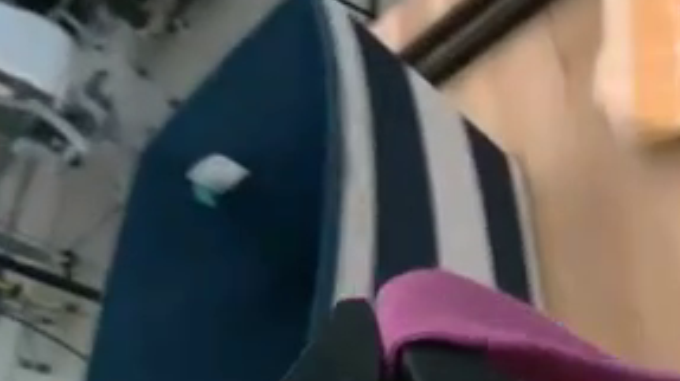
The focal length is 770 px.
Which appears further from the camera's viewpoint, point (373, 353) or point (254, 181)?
point (254, 181)

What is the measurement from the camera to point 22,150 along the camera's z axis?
3.734 metres

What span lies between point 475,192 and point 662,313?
148 millimetres

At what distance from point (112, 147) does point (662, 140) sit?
3.664 metres

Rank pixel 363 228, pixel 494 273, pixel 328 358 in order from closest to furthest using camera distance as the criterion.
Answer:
pixel 328 358
pixel 363 228
pixel 494 273

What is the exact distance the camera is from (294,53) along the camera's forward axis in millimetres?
592

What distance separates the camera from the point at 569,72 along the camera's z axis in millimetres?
682

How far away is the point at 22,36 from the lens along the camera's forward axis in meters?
4.067

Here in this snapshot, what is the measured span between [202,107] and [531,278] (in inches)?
11.95

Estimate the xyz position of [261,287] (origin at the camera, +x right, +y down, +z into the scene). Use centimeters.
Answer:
(-7.4, 9.0, 70.9)

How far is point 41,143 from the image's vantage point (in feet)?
12.414

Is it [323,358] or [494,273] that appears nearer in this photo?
[323,358]

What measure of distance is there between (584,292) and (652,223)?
6.9 cm

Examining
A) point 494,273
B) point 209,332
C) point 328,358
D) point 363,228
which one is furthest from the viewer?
point 209,332

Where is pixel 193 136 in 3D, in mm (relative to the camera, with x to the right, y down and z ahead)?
(-132, -48, 679)

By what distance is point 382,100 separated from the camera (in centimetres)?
50.7

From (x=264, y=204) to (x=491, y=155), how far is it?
21.4cm

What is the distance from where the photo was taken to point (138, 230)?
660 millimetres

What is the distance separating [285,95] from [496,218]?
0.635ft

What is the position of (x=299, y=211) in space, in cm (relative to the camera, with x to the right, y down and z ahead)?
(-3.8, 2.0, 70.5)

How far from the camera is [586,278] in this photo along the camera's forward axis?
0.577 meters

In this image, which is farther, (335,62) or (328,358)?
(335,62)

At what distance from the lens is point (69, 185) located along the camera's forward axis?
3825 mm
